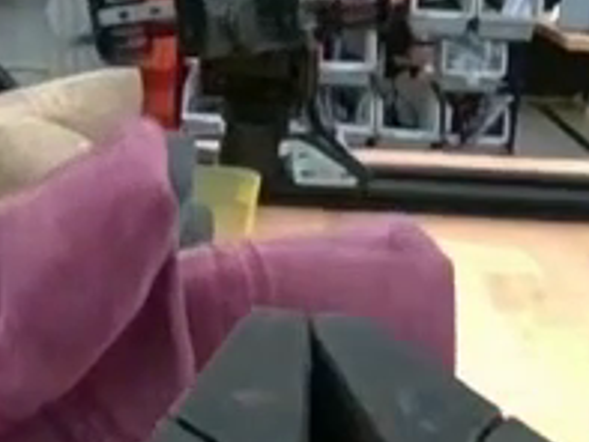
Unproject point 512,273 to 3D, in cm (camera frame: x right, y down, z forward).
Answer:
(14.4, 3.4, 66.2)

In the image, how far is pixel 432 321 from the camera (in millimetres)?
248

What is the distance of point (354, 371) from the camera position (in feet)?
0.281

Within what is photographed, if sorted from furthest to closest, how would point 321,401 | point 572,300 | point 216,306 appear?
1. point 572,300
2. point 216,306
3. point 321,401

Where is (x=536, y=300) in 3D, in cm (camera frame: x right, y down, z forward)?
(14.9, 4.9, 62.2)

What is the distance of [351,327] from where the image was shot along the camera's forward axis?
98 mm

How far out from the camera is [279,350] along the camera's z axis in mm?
90

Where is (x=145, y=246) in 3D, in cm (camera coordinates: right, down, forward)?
(-2.9, 0.5, 18.5)

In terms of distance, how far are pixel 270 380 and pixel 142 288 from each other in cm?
11.2

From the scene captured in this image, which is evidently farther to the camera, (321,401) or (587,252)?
(587,252)

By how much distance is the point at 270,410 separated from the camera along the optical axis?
7.7 centimetres

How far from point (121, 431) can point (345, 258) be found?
0.232ft

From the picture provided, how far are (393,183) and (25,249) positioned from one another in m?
0.597

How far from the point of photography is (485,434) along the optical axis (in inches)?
2.93

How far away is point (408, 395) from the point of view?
0.081 m

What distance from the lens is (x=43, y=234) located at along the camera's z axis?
0.188 metres

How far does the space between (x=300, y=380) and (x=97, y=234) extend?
0.108 m

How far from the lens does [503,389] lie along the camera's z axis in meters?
0.512

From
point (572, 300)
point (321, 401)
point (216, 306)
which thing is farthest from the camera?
point (572, 300)

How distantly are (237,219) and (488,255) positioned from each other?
191 mm

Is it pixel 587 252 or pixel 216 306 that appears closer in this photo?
pixel 216 306
